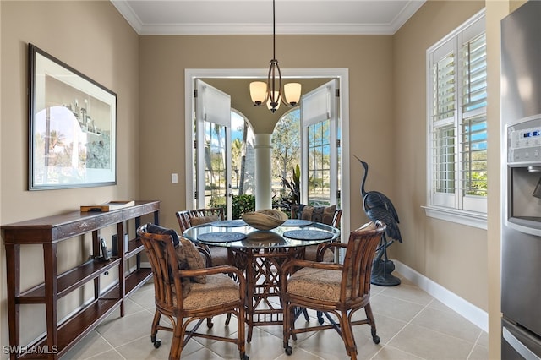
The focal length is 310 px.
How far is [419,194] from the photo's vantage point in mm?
3289

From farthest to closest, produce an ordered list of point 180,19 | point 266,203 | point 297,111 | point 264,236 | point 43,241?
point 297,111 → point 266,203 → point 180,19 → point 264,236 → point 43,241

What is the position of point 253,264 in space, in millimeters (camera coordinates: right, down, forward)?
(-133, 647, 2359)

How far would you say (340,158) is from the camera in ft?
12.7

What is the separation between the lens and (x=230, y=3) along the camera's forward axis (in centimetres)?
329

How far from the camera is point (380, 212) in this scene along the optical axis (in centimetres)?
329

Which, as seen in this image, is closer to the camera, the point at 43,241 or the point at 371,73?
the point at 43,241

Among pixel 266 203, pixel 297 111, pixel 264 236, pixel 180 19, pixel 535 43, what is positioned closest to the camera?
pixel 535 43

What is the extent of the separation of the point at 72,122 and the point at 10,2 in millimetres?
847

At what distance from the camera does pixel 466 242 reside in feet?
8.57

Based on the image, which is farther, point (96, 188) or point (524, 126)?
point (96, 188)

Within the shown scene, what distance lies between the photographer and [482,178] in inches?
95.7

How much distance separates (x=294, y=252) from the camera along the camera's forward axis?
7.21 feet

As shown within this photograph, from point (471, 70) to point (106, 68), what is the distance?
3.33m

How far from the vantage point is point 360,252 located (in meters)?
1.84

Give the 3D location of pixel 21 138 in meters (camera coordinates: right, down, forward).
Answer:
(-1.57, -0.26, 1.94)

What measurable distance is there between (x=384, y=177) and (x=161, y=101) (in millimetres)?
2933

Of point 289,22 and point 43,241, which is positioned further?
point 289,22

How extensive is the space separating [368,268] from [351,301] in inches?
9.1

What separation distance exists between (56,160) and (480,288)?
11.2 ft

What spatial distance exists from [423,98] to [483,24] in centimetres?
88

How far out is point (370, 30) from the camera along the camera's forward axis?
3809 mm

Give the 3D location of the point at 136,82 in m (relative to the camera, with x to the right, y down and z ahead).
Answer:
(-1.63, -1.19, 3.74)
